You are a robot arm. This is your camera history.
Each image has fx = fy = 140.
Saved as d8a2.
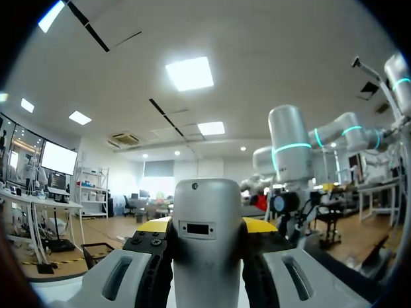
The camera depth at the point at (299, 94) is 6.6 ft.
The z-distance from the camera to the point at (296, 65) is 4.7 ft.
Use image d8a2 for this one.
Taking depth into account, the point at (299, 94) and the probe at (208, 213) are 9.4 ft apart.
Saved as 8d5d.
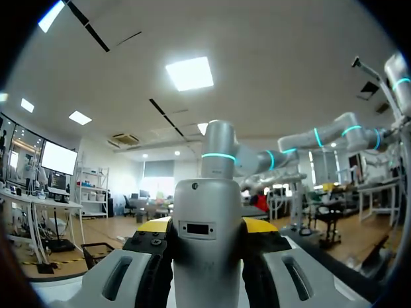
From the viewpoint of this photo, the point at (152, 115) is 9.3 ft away.
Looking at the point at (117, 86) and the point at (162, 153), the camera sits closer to the point at (117, 86).
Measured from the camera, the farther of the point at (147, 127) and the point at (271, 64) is the point at (147, 127).
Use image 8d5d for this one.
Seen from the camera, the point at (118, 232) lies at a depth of 8.0 ft.
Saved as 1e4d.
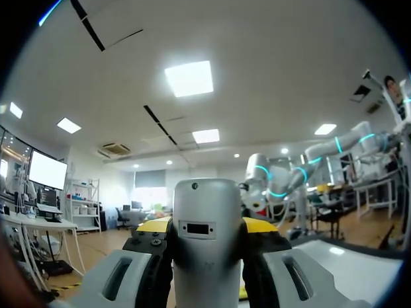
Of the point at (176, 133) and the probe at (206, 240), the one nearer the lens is the probe at (206, 240).
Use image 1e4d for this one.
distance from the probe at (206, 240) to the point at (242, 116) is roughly 9.5 ft
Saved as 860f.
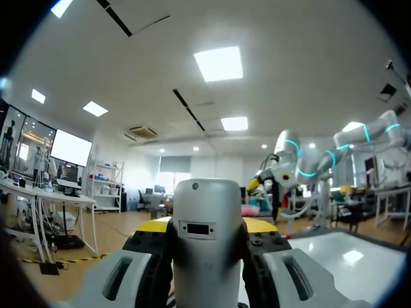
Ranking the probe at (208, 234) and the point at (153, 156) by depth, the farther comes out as the point at (153, 156).
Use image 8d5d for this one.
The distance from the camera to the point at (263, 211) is 5.2 ft.
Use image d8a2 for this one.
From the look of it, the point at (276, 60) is 4.8 ft from the camera.
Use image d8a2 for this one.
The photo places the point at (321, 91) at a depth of 5.8 ft.
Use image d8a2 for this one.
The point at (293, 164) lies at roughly 0.8 ft from the camera.
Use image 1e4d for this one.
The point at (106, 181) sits 13.9 ft from the camera.
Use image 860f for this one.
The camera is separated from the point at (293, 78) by 5.5 ft.
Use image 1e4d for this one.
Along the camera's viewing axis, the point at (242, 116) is 9.0 ft out.
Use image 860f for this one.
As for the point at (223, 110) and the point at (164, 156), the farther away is the point at (164, 156).
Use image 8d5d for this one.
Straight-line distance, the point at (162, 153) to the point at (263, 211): 13.9 ft.
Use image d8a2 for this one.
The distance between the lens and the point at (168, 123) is 10.6 ft.
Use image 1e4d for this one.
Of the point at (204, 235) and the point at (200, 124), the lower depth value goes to the point at (204, 235).
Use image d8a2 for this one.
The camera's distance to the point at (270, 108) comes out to 8.6 ft.
